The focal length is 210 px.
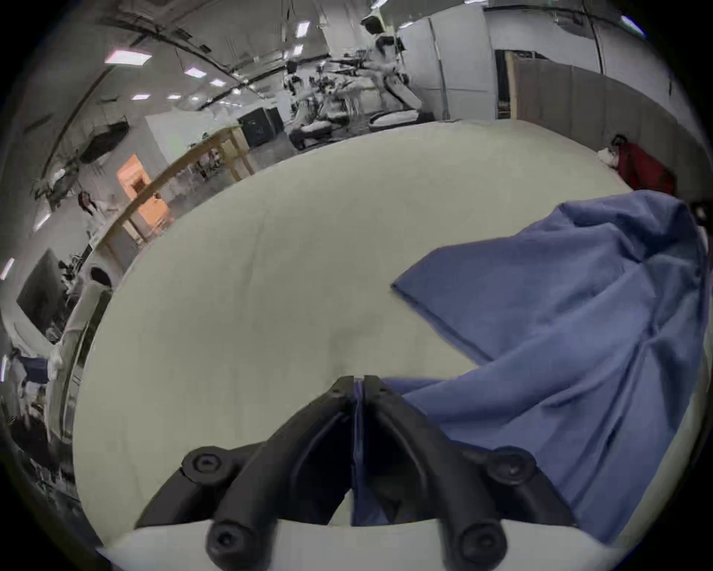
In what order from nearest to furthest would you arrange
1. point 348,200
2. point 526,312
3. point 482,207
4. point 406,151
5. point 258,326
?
point 526,312
point 258,326
point 482,207
point 348,200
point 406,151

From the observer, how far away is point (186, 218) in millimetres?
610

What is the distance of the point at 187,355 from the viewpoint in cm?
17.7

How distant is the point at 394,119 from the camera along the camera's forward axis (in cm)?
167.7

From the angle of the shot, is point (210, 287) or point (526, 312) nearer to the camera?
point (526, 312)

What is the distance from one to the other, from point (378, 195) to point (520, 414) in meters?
0.29

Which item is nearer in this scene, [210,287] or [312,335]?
[312,335]

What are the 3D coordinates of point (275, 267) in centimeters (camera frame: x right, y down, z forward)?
(-9.4, -2.1, 23.0)

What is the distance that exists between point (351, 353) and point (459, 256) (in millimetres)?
124

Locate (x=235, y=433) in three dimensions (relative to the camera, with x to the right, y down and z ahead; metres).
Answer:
(-0.093, 0.112, 0.118)

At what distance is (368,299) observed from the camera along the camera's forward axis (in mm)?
172

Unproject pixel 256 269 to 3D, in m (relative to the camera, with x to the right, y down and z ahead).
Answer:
(-0.123, -0.020, 0.239)

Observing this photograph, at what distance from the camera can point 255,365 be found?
154 millimetres

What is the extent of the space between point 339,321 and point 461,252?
0.12m

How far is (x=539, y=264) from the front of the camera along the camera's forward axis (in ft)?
0.48

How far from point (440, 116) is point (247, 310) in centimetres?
364.9

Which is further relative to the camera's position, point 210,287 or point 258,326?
point 210,287

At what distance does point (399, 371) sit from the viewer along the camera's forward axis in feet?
0.42

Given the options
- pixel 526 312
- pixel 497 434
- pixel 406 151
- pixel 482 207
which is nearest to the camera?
pixel 497 434

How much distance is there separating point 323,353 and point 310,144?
3.54m

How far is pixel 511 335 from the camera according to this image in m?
0.12

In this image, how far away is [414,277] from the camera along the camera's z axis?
0.560 ft

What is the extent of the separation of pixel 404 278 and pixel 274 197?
0.35 meters
